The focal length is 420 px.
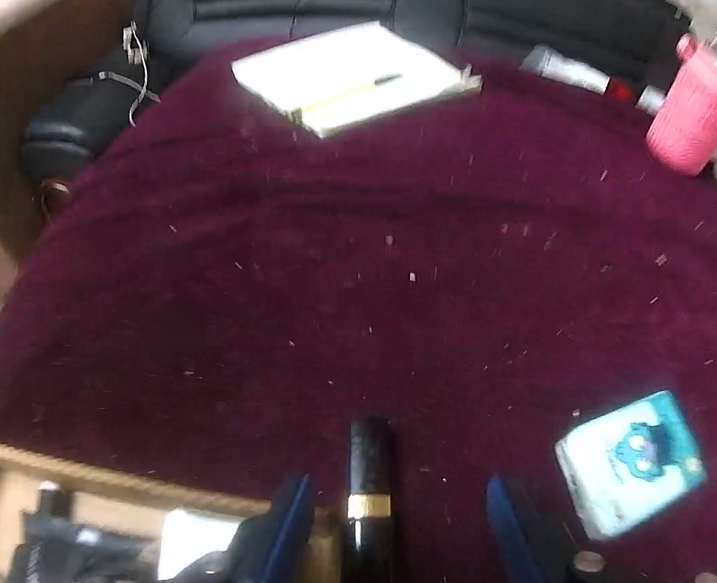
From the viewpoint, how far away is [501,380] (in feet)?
0.66

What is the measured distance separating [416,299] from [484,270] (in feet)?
0.16

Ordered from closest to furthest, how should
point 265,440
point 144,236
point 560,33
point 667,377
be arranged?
point 265,440
point 667,377
point 144,236
point 560,33

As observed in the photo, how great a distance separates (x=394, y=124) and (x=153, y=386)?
0.885 feet

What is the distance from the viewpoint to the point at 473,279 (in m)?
0.24

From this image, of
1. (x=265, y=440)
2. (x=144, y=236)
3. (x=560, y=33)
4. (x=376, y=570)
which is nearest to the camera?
(x=376, y=570)

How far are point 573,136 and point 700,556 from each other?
371 millimetres

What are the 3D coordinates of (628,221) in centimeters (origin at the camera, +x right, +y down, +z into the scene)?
(21.3, -6.6, 28.9)

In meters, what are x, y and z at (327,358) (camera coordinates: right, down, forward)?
(-0.015, 0.033, 0.205)

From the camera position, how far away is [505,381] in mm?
201

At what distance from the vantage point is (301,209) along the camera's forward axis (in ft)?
0.88

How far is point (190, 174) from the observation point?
0.29 meters

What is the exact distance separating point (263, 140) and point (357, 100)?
94 millimetres

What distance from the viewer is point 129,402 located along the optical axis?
0.19m

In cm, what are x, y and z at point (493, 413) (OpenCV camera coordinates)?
(6.5, 5.8, 19.1)

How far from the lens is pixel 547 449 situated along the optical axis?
179mm

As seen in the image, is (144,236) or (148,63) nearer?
(144,236)

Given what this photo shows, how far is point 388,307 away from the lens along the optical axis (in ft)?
0.74

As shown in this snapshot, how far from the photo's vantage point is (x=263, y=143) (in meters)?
0.31

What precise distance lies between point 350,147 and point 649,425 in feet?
0.90

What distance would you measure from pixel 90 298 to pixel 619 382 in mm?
315

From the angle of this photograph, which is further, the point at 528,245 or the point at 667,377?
the point at 528,245

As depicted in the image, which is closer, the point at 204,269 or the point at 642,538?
the point at 642,538
